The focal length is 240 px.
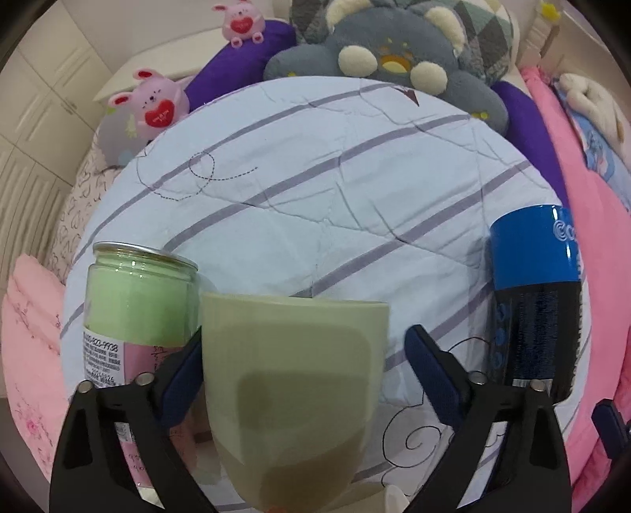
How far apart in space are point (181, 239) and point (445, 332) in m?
0.181

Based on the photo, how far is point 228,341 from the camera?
0.072 metres

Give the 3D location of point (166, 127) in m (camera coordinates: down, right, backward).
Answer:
(-0.237, -0.259, -0.333)

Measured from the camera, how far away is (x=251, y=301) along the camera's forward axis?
0.069 meters

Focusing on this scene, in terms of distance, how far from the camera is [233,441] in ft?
0.235

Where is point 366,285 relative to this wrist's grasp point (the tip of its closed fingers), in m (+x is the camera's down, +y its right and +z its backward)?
(-0.020, 0.032, -0.005)

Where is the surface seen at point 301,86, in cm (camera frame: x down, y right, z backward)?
(-15.4, -0.8, -17.6)

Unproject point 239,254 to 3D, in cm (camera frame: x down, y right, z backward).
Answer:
(-0.3, -4.4, -14.5)

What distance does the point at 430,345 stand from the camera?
8.6cm

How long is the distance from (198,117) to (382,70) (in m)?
0.495

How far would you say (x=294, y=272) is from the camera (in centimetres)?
14.1

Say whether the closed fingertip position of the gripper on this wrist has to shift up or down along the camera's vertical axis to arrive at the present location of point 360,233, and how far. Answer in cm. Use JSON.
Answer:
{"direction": "up", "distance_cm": 5.0}

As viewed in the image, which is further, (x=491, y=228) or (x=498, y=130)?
(x=498, y=130)

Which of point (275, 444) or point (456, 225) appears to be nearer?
point (275, 444)

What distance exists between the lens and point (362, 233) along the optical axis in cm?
14.2

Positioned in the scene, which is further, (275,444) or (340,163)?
(340,163)

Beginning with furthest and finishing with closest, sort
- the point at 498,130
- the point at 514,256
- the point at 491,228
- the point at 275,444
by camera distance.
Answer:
the point at 498,130 > the point at 491,228 > the point at 514,256 > the point at 275,444

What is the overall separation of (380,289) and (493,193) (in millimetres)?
121

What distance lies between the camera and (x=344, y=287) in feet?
0.447

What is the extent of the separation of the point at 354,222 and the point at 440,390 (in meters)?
0.104

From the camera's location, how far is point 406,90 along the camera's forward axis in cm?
17.2

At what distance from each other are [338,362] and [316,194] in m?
0.107

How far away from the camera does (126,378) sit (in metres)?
0.075

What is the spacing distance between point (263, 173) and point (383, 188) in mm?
80

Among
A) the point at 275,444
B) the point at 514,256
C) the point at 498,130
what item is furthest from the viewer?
the point at 498,130

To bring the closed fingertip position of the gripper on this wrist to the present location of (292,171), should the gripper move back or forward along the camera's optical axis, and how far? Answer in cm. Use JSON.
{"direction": "forward", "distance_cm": 2.4}

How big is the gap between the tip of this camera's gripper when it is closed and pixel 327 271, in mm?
31
